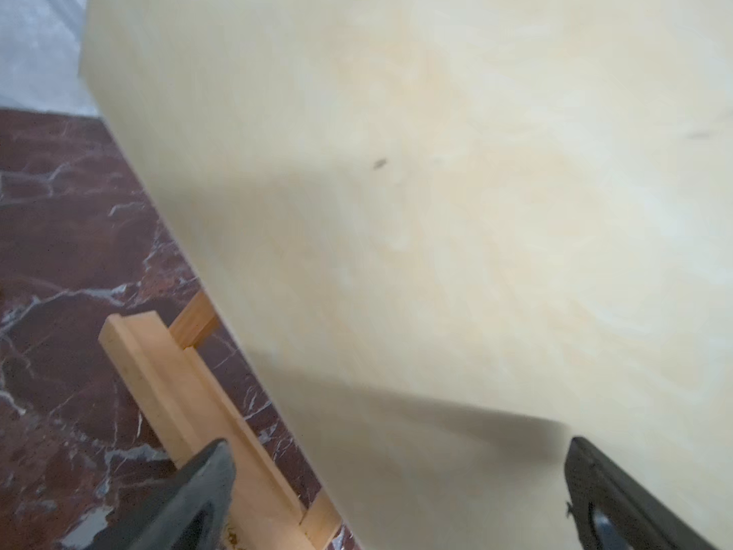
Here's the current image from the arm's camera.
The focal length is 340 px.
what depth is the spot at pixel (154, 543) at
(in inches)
2.8
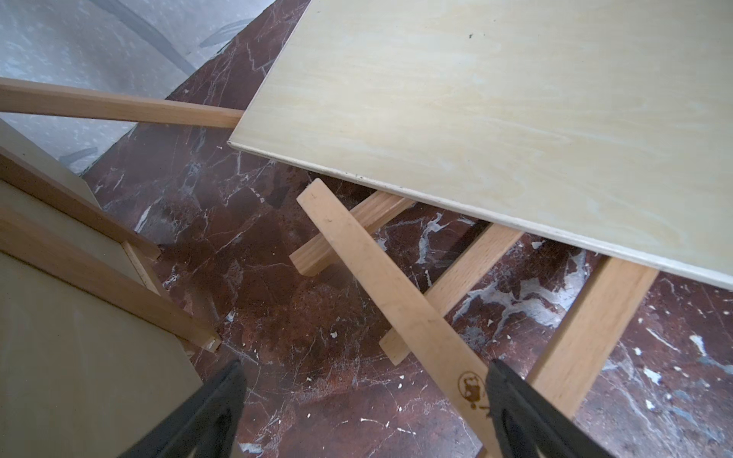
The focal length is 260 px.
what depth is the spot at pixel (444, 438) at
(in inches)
7.0
